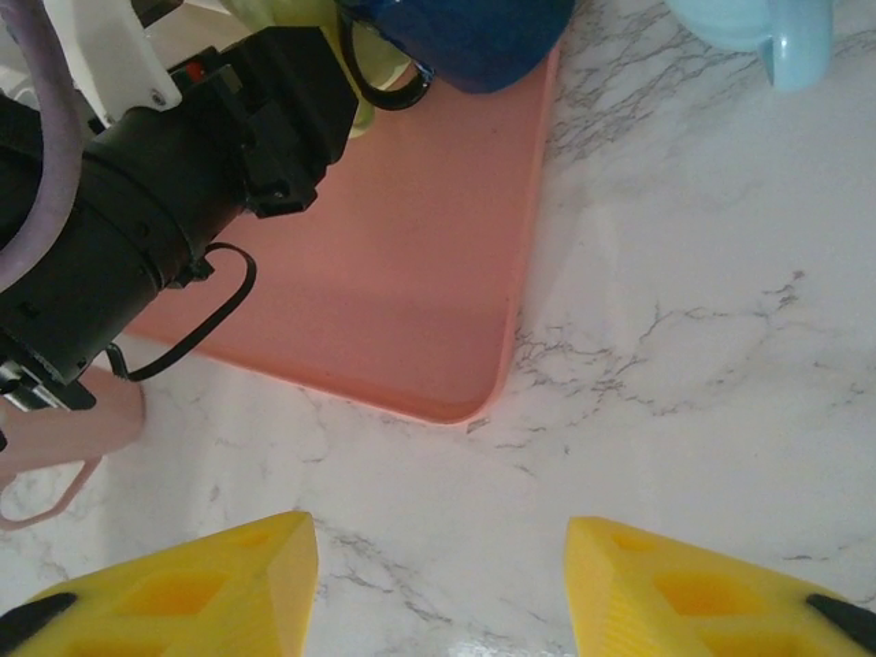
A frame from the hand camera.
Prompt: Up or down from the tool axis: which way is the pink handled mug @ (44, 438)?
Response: down

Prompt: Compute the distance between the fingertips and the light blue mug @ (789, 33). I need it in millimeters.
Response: 154

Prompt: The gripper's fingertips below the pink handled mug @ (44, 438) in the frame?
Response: yes

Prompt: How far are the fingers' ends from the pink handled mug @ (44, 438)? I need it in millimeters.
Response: 395

